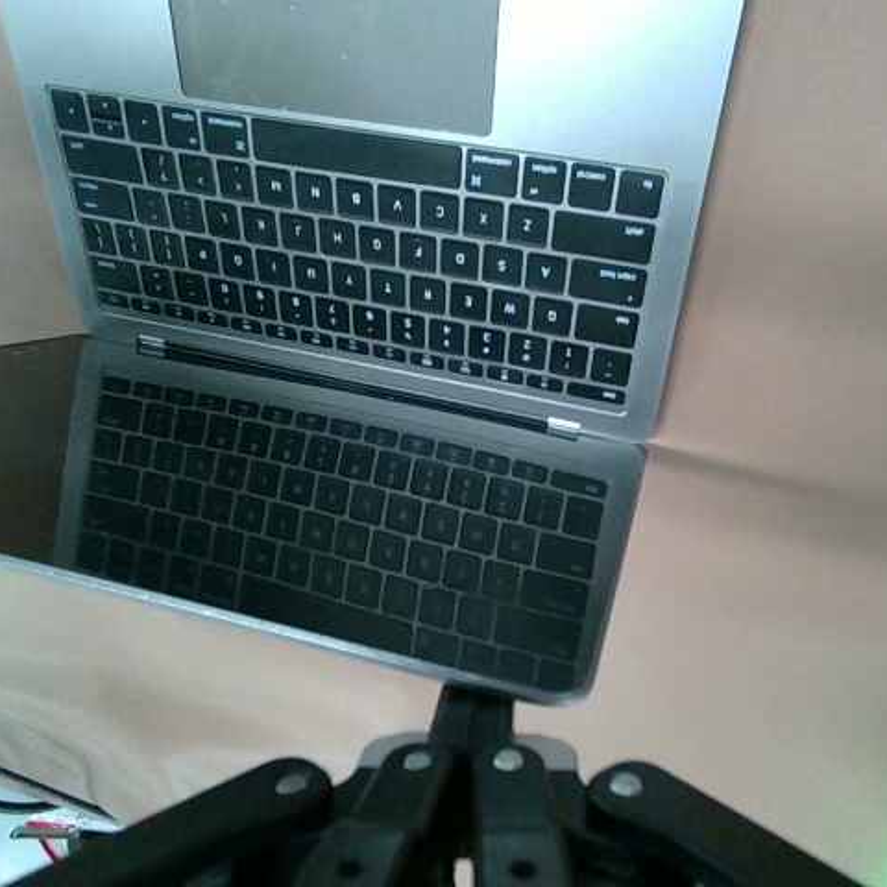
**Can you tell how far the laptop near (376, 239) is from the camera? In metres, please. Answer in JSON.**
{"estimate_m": 0.310}

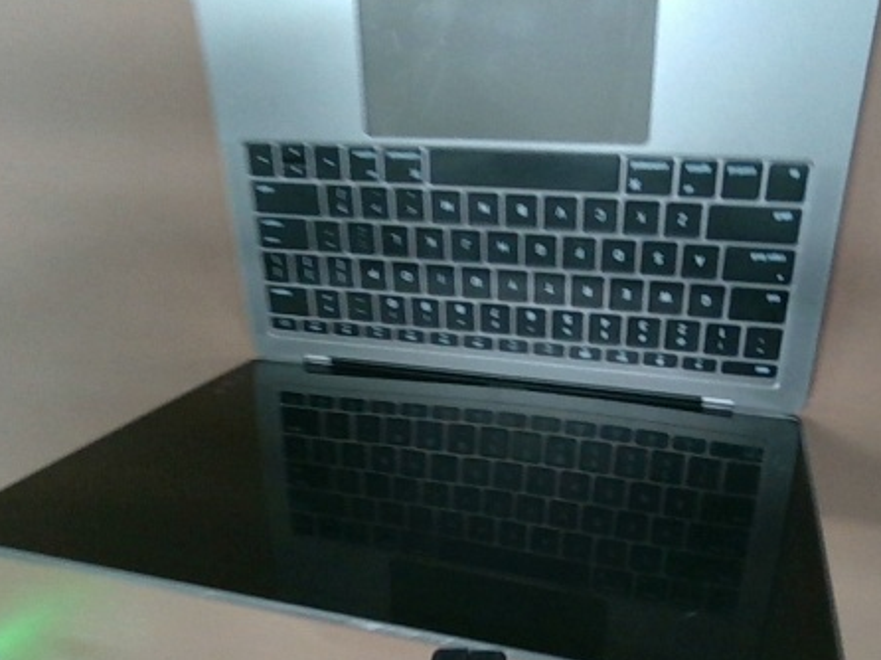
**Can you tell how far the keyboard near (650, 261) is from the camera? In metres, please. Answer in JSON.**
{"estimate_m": 0.359}

